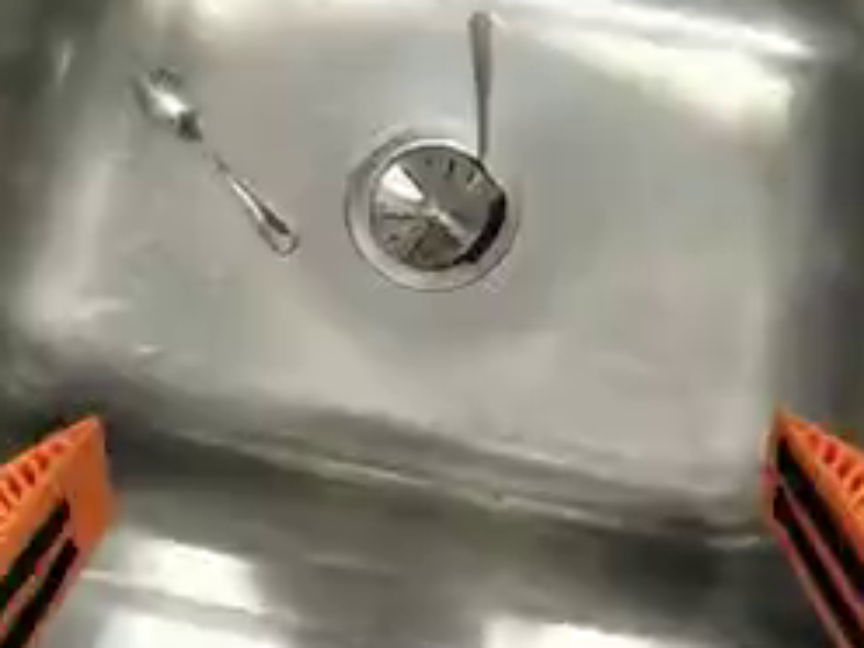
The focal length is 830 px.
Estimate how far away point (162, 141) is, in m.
0.43
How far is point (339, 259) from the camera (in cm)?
40.8
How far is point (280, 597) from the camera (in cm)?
29.2
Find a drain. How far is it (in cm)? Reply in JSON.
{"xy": [433, 214], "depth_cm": 41.6}
